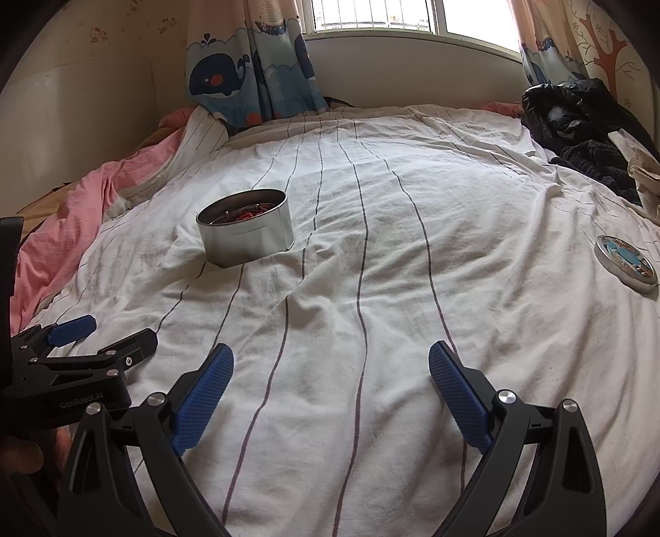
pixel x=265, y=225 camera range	21cm
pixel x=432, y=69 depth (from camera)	75cm
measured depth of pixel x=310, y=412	10cm
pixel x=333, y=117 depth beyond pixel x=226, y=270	57cm
